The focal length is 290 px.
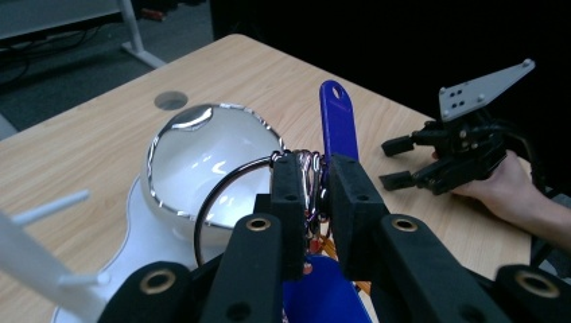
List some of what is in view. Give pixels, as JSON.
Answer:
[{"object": "key ring", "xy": [232, 195]}]

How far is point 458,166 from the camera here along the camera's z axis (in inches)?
14.78

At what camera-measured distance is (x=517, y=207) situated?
1.295ft
